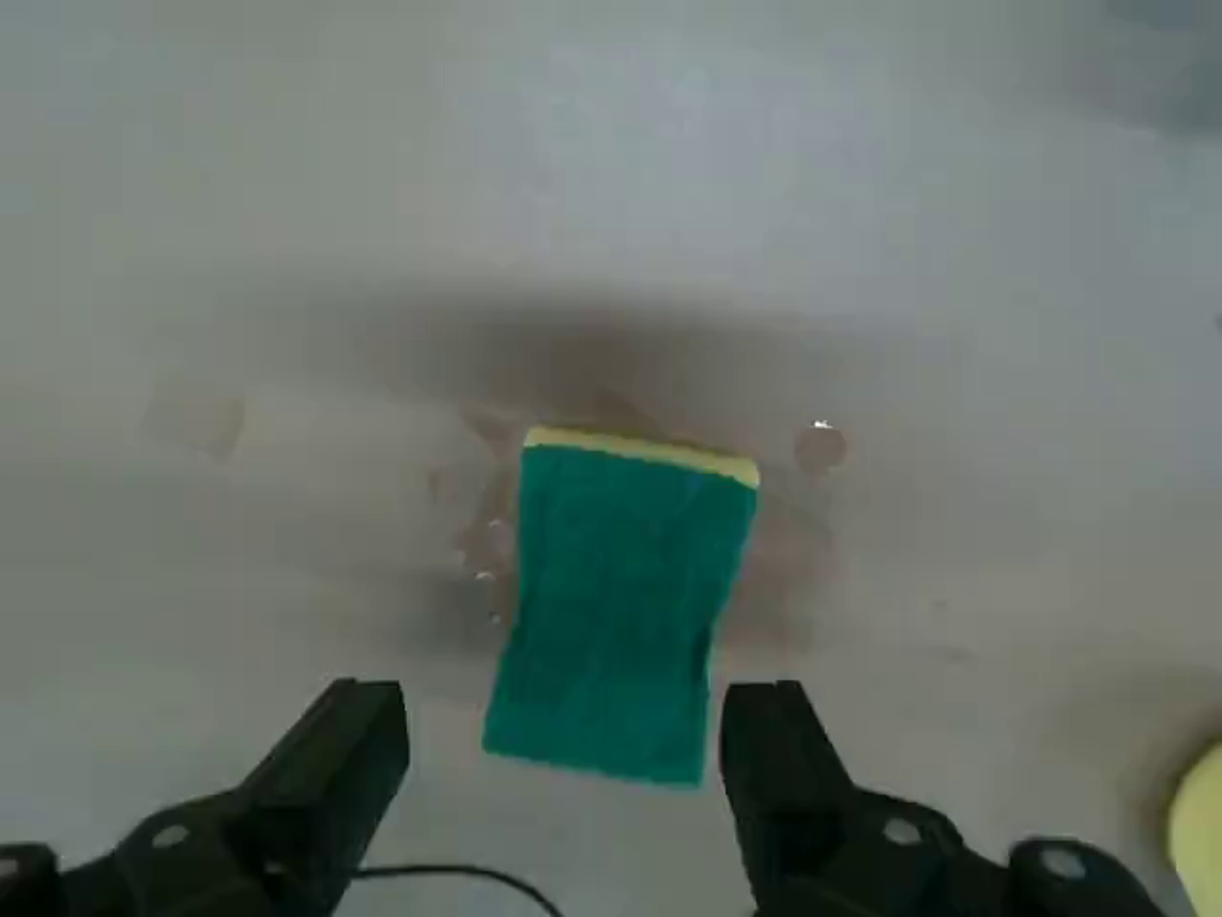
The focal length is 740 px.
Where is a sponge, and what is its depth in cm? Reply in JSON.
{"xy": [634, 526], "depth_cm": 21.1}
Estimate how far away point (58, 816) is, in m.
0.280
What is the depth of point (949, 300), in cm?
21.4
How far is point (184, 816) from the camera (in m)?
0.093
